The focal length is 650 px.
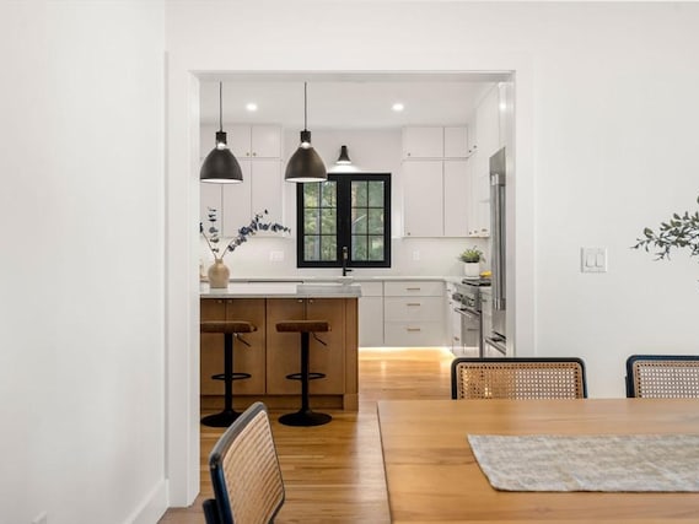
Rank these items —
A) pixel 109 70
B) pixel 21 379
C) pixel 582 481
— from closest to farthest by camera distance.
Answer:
1. pixel 582 481
2. pixel 21 379
3. pixel 109 70

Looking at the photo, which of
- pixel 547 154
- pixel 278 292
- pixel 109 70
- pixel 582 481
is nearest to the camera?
pixel 582 481

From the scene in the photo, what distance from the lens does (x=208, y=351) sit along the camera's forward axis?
189 inches

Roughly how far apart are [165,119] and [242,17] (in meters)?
0.58

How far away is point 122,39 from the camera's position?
2420 millimetres

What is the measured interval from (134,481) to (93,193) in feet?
3.83

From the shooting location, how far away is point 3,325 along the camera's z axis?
1593mm

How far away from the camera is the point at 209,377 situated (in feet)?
15.7

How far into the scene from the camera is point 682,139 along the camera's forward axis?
2.93m

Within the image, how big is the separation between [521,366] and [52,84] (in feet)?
5.43

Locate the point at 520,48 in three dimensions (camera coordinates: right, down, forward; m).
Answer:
(0.78, -0.97, 2.92)

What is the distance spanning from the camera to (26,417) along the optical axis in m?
1.71

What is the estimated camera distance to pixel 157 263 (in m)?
2.86

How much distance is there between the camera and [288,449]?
3.86 metres

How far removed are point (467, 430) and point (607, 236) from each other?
1736 millimetres

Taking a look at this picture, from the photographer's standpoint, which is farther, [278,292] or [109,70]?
[278,292]

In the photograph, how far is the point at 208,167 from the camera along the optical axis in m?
5.17

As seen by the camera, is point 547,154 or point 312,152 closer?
point 547,154

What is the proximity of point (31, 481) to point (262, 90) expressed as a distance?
15.5ft

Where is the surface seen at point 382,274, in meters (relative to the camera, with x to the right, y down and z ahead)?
(0.41, 0.15, 7.92)

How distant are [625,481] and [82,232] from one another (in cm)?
170

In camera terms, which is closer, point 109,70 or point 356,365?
point 109,70

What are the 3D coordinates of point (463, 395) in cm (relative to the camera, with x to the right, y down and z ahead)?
(36, 43, 205)
